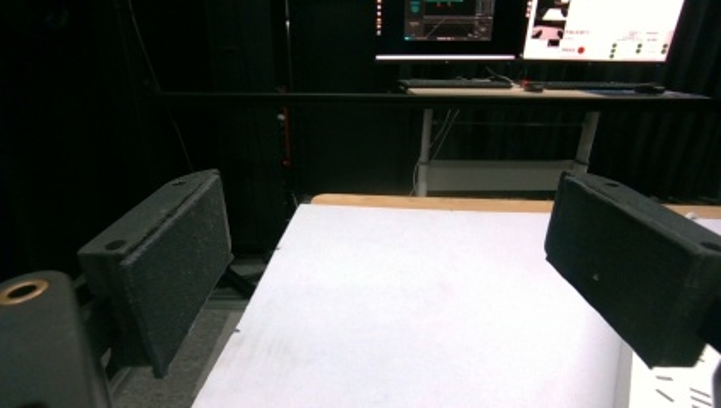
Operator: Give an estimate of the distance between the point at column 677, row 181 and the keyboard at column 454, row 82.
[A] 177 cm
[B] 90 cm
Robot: A
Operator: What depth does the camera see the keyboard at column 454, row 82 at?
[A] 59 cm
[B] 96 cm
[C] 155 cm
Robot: C
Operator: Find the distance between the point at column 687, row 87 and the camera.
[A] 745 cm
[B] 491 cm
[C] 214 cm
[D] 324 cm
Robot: C
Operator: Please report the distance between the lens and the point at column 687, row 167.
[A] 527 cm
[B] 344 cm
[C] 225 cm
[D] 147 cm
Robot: C
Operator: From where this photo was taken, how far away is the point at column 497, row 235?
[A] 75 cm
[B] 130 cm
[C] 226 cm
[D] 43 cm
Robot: D
